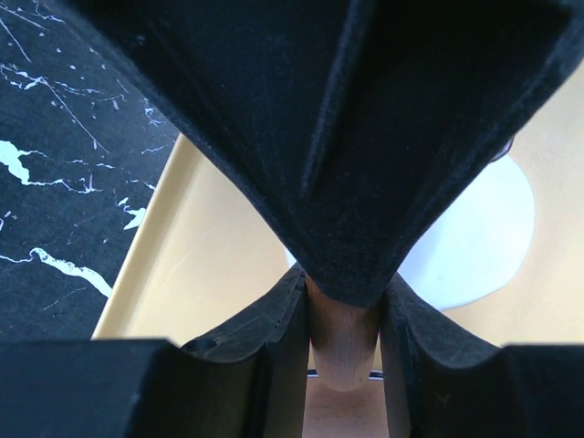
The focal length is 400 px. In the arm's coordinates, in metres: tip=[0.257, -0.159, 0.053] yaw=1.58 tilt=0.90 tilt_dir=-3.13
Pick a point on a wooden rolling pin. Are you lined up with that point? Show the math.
Wooden rolling pin: pixel (343, 324)
Going straight down, the gripper lands at: (345, 269)
Error right in the image ~ 0.000 m
Error up in the image ~ -0.014 m
Image right, in the arm's axes = (cos(yaw), sin(yaw)) = (cos(1.58), sin(1.58)) = (-0.009, 1.000)
Image up, in the arm's axes = (-sin(yaw), cos(yaw)) = (-1.000, -0.009)
Move = error right * image right + error up * image up = 0.000 * (-0.009, 1.000) + (-0.014) * (-1.000, -0.009) = (0.014, 0.000) m
New position = tip + move = (0.257, -0.159) + (0.014, 0.000) = (0.271, -0.159) m
Length of the move = sqrt(0.014**2 + 0.000**2) = 0.014 m
Lined up (within 0.02 m)? 0.014 < 0.02, so yes
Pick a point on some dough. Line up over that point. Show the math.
Dough: pixel (462, 264)
Going straight down, the gripper lands at: (345, 269)
Error right in the image ~ 0.054 m
Error up in the image ~ 0.000 m
Image right, in the arm's axes = (cos(yaw), sin(yaw)) = (cos(1.58), sin(1.58)) = (-0.009, 1.000)
Image up, in the arm's axes = (-sin(yaw), cos(yaw)) = (-1.000, -0.009)
Move = error right * image right + error up * image up = 0.054 * (-0.009, 1.000) + 0.000 * (-1.000, -0.009) = (0.000, 0.054) m
New position = tip + move = (0.257, -0.159) + (0.000, 0.054) = (0.257, -0.105) m
Length of the move = sqrt(0.000**2 + 0.054**2) = 0.054 m
Lined up to begin with (within 0.02 m)? 0.054 >= 0.02, so no
